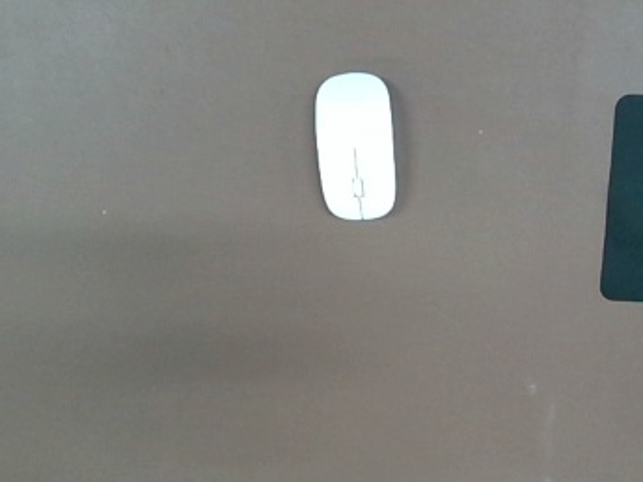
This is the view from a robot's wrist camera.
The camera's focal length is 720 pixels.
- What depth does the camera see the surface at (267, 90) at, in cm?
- 57.2 centimeters
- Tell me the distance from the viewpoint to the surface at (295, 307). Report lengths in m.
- 0.601 meters
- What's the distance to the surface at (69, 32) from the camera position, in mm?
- 588 millimeters
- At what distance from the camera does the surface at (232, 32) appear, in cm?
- 56.8 centimeters
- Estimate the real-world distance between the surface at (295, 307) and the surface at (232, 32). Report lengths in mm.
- 223 millimeters
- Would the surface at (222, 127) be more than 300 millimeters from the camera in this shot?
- yes
